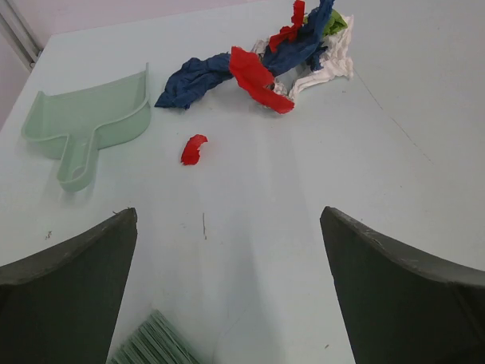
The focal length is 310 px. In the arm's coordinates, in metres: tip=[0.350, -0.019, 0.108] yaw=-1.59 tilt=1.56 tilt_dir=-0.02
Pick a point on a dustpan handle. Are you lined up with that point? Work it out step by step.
Dustpan handle: pixel (78, 164)
Spot straight below the gripper: (247, 285)
Offset right in the picture ≈ -0.163 m
Offset up in the picture ≈ 0.123 m
Picture right, in the arm's axes = (cos(yaw), sin(yaw)) = (cos(-1.59), sin(-1.59)) = (-0.019, -1.000)
Picture up, in the arm's axes = (-sin(yaw), cos(yaw)) = (1.000, -0.019)
Move = offset right × picture right + offset up × picture up = -0.163 × (-0.019, -1.000) + 0.123 × (1.000, -0.019) = (0.126, 0.161) m
Goal = tip + move = (0.350, -0.019) + (0.126, 0.161) = (0.476, 0.142) m
Length of the move = √(0.126² + 0.161²) = 0.204 m
Lined up (within 0.02 m)? 0.204 ≥ 0.02, so no
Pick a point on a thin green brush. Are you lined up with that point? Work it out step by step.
Thin green brush: pixel (154, 343)
Spot straight below the gripper: (247, 285)
Offset right in the picture ≈ -0.065 m
Offset up in the picture ≈ -0.036 m
Picture right, in the arm's axes = (cos(yaw), sin(yaw)) = (cos(-1.59), sin(-1.59)) = (-0.019, -1.000)
Picture up, in the arm's axes = (-sin(yaw), cos(yaw)) = (1.000, -0.019)
Move = offset right × picture right + offset up × picture up = -0.065 × (-0.019, -1.000) + (-0.036) × (1.000, -0.019) = (-0.035, 0.066) m
Goal = tip + move = (0.350, -0.019) + (-0.035, 0.066) = (0.315, 0.047) m
Length of the move = √((-0.035)² + 0.066²) = 0.075 m
Lined up (within 0.02 m)? 0.075 ≥ 0.02, so no
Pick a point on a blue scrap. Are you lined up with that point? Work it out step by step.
Blue scrap: pixel (187, 85)
Spot straight below the gripper: (247, 285)
Offset right in the picture ≈ -0.059 m
Offset up in the picture ≈ 0.225 m
Picture right, in the arm's axes = (cos(yaw), sin(yaw)) = (cos(-1.59), sin(-1.59)) = (-0.019, -1.000)
Picture up, in the arm's axes = (-sin(yaw), cos(yaw)) = (1.000, -0.019)
Move = offset right × picture right + offset up × picture up = -0.059 × (-0.019, -1.000) + 0.225 × (1.000, -0.019) = (0.226, 0.055) m
Goal = tip + move = (0.350, -0.019) + (0.226, 0.055) = (0.576, 0.036) m
Length of the move = √(0.226² + 0.055²) = 0.233 m
Lined up (within 0.02 m)? 0.233 ≥ 0.02, so no
